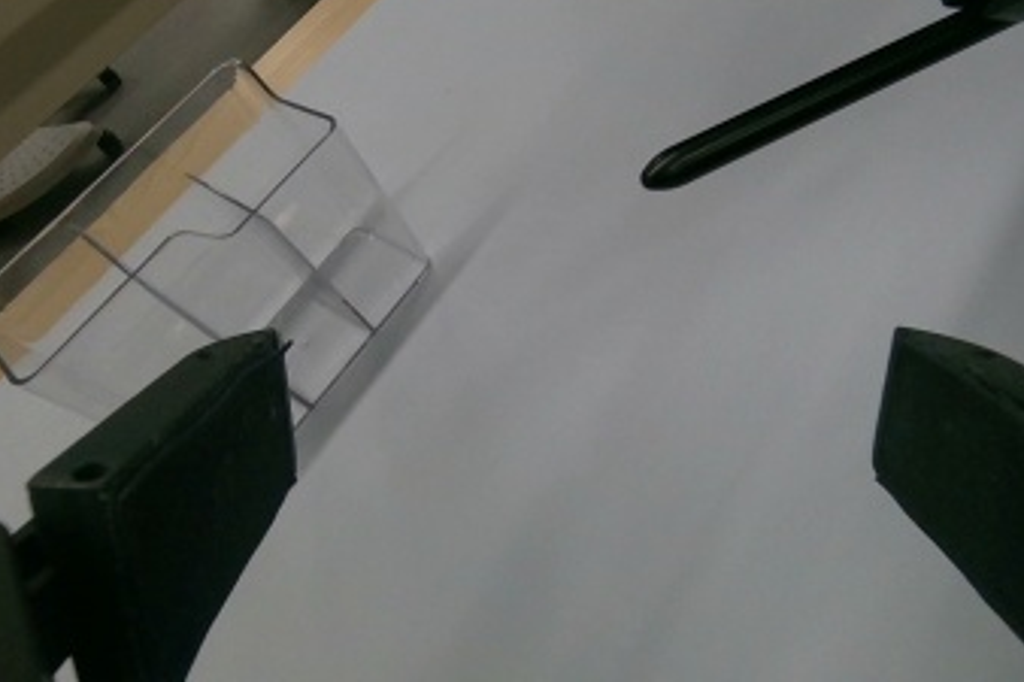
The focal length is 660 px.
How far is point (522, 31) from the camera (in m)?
0.373
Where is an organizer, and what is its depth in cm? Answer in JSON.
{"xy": [234, 234], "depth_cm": 21.7}
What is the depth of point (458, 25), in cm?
39.7
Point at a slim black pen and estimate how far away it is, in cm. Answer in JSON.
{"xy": [761, 125], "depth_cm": 12.0}
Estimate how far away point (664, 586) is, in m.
0.200
